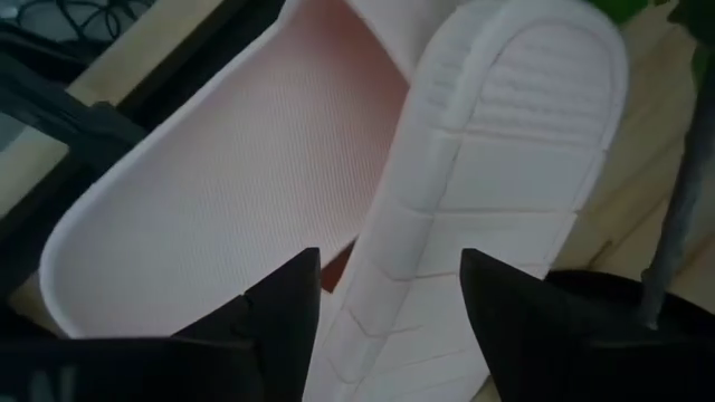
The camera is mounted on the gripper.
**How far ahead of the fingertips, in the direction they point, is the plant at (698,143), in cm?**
5.4 cm

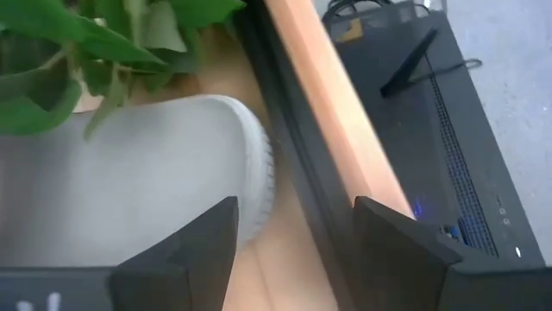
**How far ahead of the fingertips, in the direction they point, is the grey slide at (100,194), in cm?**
3.5 cm

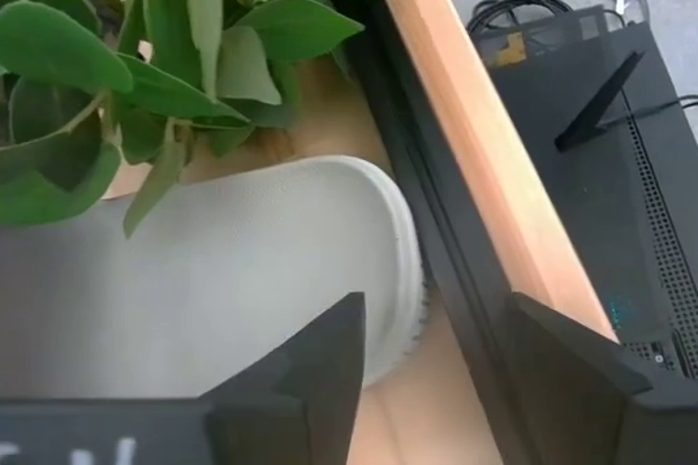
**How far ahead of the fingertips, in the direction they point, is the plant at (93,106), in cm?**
1.3 cm

